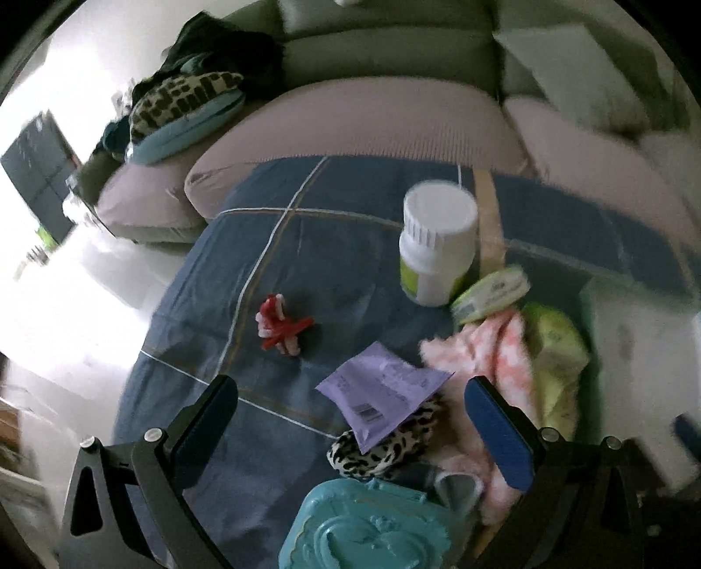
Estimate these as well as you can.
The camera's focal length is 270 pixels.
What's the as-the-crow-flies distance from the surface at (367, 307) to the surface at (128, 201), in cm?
93.6 centimetres
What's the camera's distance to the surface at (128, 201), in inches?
25.0 inches
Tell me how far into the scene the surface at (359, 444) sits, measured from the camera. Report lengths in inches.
4.6 inches
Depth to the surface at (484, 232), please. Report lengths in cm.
24.3 centimetres
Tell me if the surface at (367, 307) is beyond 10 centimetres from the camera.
yes
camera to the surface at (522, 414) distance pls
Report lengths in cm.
7.2 centimetres
